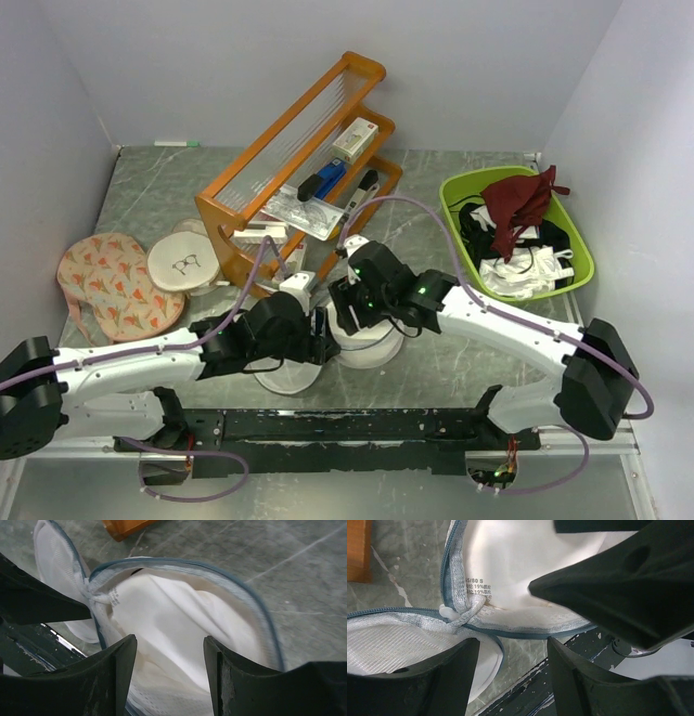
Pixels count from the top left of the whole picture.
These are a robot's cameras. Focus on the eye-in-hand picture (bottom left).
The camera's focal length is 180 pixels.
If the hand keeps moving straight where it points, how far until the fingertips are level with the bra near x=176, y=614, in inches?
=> About 1.2 in
